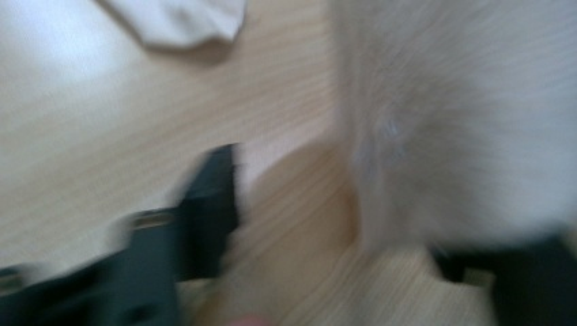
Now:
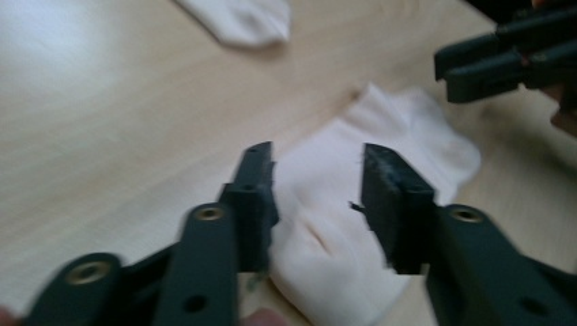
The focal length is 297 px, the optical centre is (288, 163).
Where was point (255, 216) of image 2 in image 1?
on the gripper
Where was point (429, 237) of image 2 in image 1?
on the gripper
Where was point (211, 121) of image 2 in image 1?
[104, 145]
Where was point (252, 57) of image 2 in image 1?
[184, 61]
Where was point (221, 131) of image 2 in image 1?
[115, 157]
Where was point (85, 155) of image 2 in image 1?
out of view
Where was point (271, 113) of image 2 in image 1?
[194, 130]
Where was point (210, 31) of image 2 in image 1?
[134, 33]
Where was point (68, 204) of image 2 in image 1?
out of view
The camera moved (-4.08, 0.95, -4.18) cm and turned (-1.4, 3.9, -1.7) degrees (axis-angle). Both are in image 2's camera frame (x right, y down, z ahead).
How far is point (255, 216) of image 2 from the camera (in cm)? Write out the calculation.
In image 1: it moves with the camera, so can't triangulate
Estimated depth ~ 7.5 cm
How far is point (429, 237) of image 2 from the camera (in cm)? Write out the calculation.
In image 1: it moves with the camera, so can't triangulate
Estimated depth ~ 7.5 cm
